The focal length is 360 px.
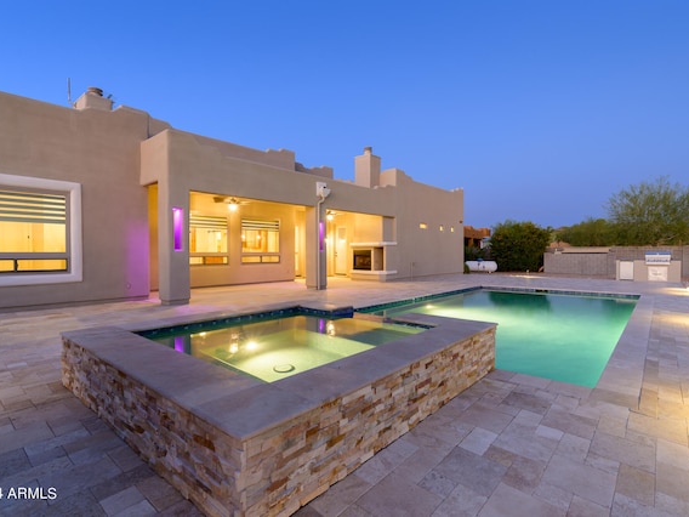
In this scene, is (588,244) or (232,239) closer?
(232,239)

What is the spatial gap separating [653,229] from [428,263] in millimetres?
14921

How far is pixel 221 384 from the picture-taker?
8.02ft

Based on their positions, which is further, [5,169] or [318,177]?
[318,177]

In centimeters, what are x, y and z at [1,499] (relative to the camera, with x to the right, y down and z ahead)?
(-187, 132, 204)

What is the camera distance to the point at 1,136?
7.50m

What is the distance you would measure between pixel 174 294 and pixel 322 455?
292 inches

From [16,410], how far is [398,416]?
3.19 m

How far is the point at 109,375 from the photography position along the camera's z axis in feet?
9.54

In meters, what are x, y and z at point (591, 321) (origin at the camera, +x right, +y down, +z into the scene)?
(5.46, 1.38, 7.79)

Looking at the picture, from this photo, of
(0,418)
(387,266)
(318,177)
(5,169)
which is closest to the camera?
(0,418)

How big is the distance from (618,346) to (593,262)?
58.7 ft

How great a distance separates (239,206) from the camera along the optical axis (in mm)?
12657

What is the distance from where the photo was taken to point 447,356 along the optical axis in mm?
3340

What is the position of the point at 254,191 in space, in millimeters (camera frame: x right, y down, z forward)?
(-2445, -1831, 9919)

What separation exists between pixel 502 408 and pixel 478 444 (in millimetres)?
756

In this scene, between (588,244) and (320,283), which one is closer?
(320,283)

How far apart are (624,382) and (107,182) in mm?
10453

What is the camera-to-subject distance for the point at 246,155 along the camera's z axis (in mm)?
11907

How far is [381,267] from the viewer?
1507cm

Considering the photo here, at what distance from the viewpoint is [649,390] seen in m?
3.45

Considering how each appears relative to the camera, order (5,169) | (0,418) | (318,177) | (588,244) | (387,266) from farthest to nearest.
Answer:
(588,244)
(387,266)
(318,177)
(5,169)
(0,418)

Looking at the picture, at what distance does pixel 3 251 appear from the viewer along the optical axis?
25.6 feet
